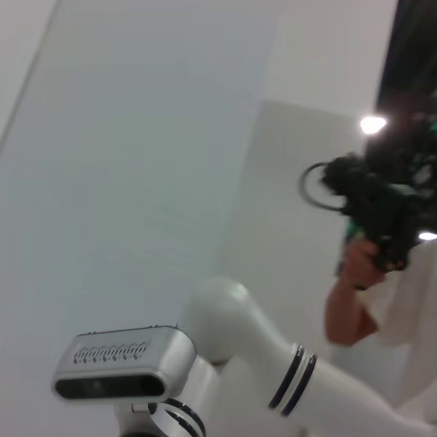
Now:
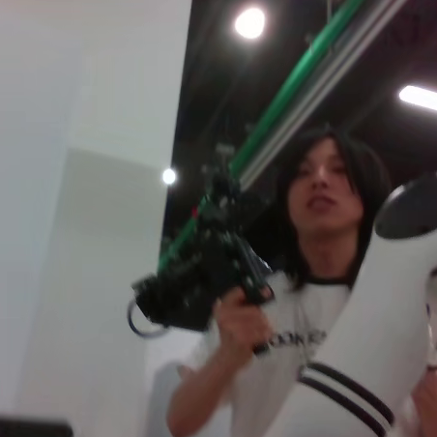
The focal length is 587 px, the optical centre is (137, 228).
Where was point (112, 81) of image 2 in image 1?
[312, 28]
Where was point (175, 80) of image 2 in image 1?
[383, 23]
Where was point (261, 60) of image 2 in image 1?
out of view
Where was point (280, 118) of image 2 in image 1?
out of view
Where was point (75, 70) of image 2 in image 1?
[269, 27]
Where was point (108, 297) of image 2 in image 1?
[294, 247]
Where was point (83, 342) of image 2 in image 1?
[266, 288]
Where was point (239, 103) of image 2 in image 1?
out of view
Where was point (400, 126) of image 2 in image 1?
out of view
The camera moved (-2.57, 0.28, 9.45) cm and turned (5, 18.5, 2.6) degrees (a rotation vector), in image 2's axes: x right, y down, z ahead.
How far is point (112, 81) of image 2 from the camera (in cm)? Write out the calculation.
Match in image 1: (312, 28)
Lens distortion: small
Corrected for the turn = (312, 28) rotated by (-5, -18.5, -2.6) degrees = (108, 87)
Shift in y = 87 - 81 = 6 px, too small to triangulate
Estimated depth: about 213.2 cm
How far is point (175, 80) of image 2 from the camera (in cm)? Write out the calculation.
Match in image 1: (383, 23)
Lens distortion: small
Corrected for the turn = (383, 23) rotated by (-5, -18.5, -2.6) degrees = (170, 86)
Shift in y = 86 - 80 = 6 px, too small to triangulate
Estimated depth: about 222.8 cm
